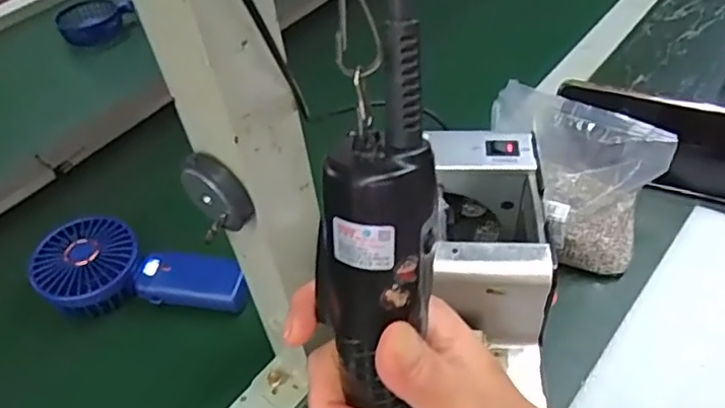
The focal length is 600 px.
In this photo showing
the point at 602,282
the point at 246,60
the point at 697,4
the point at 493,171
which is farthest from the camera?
the point at 697,4

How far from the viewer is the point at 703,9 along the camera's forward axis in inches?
29.12

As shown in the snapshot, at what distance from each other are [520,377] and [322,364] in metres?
0.151

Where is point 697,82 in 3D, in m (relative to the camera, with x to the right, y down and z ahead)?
(0.359, -0.130, 0.644)

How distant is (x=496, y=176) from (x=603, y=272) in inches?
6.47

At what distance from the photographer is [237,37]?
0.246 meters

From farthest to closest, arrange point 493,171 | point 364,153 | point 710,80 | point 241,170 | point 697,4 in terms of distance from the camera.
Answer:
point 697,4
point 710,80
point 493,171
point 241,170
point 364,153

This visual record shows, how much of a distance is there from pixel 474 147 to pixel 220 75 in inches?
7.64

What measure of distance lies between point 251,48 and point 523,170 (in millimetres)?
198

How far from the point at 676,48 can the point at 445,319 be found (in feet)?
1.909

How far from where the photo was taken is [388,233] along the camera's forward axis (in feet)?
0.637

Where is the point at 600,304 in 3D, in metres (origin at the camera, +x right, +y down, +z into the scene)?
(0.188, 0.080, 0.475)

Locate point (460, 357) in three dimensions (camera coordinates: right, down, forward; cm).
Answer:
(4.1, 6.4, 25.0)

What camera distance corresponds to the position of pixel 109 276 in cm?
50.0

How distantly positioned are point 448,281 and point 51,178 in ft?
1.622

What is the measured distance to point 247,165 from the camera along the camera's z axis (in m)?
0.286

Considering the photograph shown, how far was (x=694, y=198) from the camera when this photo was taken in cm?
53.2

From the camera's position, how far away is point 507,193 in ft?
1.295

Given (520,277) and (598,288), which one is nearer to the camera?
(520,277)

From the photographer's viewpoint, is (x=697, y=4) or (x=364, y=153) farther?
(x=697, y=4)

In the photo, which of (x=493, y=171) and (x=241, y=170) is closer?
(x=241, y=170)

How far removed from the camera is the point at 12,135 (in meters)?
0.888

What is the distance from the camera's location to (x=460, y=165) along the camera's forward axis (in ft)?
1.242
